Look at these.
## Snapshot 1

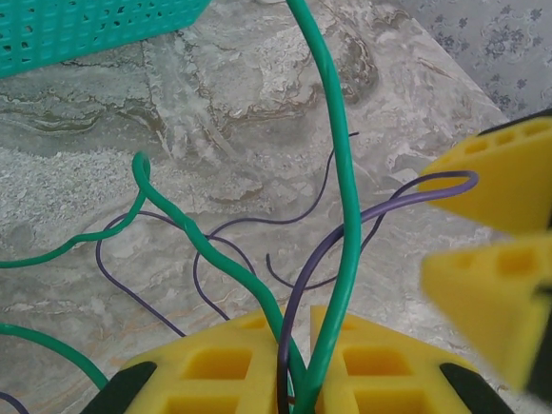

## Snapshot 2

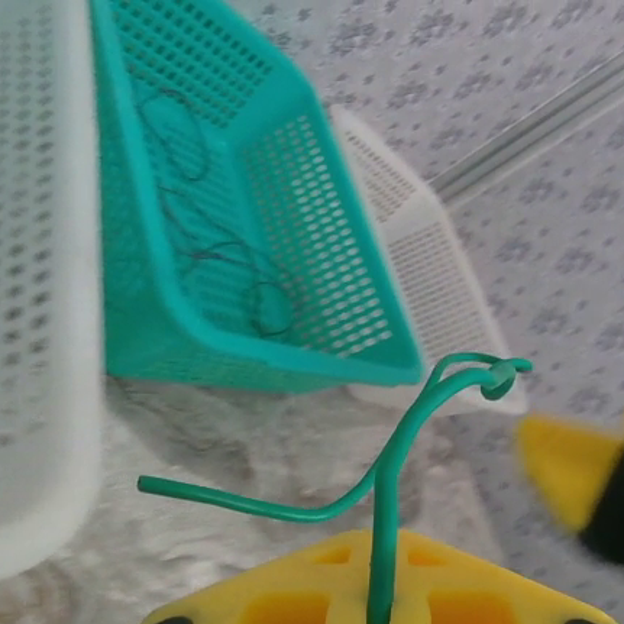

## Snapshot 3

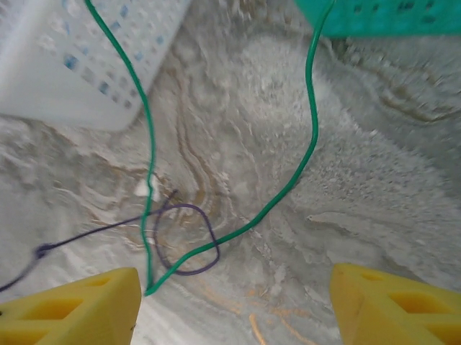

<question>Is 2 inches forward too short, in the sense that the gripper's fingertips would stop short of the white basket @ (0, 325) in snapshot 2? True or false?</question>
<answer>True.</answer>
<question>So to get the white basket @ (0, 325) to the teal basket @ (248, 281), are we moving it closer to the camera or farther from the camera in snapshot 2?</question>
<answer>farther</answer>
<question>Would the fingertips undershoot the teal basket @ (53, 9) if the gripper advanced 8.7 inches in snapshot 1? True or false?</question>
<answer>False.</answer>
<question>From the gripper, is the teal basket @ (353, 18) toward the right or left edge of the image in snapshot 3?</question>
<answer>right</answer>
